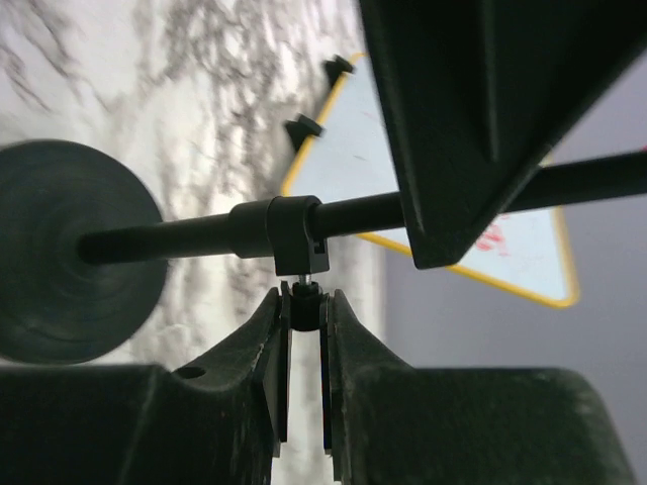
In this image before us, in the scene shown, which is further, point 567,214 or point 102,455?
point 567,214

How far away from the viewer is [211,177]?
308mm

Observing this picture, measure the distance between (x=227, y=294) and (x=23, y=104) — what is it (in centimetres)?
17.7

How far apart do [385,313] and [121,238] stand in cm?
51.7

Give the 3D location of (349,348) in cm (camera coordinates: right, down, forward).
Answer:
(0.5, 2.3, 8.7)

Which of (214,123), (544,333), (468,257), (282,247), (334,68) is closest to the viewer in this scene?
(282,247)

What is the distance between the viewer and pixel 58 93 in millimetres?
207

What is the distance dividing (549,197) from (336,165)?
295mm

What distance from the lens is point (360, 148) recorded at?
41.9cm

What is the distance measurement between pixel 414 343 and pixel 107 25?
552 mm

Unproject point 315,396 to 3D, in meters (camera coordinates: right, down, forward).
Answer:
(-0.011, 0.161, 0.420)

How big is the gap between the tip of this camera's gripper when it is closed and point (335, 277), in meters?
0.343

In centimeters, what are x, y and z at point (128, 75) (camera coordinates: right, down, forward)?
(-12.5, -10.7, 24.7)

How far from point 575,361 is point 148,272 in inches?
21.13

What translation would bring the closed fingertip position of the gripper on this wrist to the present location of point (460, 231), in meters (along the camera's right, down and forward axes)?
(0.043, -0.023, -0.039)

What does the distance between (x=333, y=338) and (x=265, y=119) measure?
12.93 inches

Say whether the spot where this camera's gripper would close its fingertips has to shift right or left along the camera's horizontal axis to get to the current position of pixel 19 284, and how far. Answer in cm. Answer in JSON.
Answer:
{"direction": "left", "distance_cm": 12.7}

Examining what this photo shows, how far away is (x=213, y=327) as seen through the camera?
29.5 cm

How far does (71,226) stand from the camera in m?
0.190

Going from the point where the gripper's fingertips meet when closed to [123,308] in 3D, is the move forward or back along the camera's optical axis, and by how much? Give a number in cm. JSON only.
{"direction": "forward", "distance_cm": 6.4}

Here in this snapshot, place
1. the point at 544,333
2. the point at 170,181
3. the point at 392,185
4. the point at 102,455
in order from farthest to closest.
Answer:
1. the point at 544,333
2. the point at 392,185
3. the point at 170,181
4. the point at 102,455

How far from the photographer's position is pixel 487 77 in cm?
8.6

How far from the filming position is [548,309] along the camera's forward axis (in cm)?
53.8

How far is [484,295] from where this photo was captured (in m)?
0.581

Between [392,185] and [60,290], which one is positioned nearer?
[60,290]

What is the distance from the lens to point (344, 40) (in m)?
0.588

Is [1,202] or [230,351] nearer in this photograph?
[230,351]
